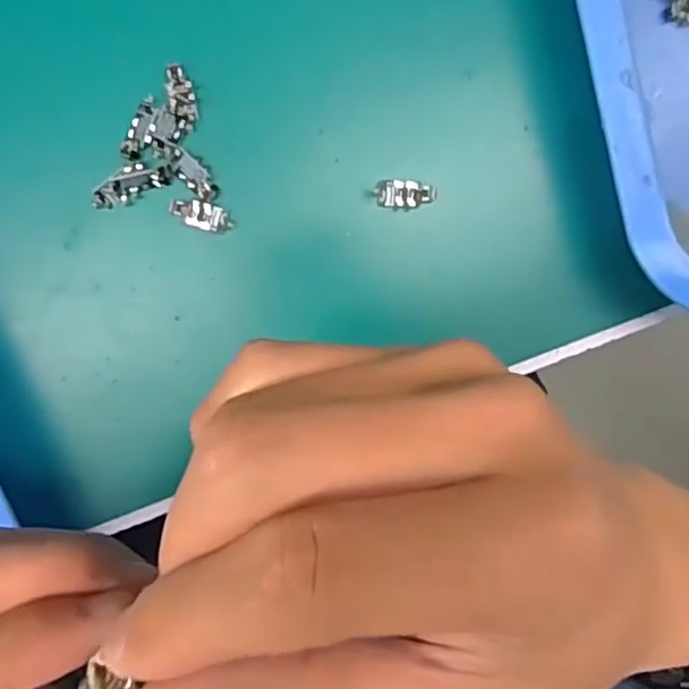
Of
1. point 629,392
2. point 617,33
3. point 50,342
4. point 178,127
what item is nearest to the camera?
point 617,33

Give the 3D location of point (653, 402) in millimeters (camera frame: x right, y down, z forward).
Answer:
(481, 91, 1076)

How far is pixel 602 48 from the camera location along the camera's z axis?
0.845ft

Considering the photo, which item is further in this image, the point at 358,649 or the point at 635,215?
the point at 635,215

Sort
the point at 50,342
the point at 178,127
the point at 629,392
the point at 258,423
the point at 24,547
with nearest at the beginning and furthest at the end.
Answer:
the point at 258,423
the point at 24,547
the point at 178,127
the point at 50,342
the point at 629,392

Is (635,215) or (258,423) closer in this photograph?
(258,423)

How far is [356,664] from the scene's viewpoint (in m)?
0.129

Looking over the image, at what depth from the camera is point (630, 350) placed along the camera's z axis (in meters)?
1.069

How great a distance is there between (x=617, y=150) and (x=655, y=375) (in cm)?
90.2

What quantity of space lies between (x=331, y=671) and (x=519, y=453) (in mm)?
53

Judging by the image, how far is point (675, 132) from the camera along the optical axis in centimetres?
29.8

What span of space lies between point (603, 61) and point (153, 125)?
0.179m

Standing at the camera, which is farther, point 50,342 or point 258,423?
point 50,342

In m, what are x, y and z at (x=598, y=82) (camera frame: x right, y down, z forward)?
(0.096, -0.099, 0.260)

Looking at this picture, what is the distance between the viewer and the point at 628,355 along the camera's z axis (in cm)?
106.8

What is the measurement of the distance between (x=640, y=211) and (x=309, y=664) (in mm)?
213

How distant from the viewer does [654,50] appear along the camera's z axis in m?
0.292

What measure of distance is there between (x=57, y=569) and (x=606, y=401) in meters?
1.033

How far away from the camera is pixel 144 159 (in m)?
0.286

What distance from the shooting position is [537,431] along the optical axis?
0.403ft

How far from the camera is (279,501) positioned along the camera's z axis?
114mm

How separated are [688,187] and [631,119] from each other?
0.060 m

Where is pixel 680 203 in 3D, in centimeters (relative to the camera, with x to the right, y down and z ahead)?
(14.7, -6.2, 30.1)
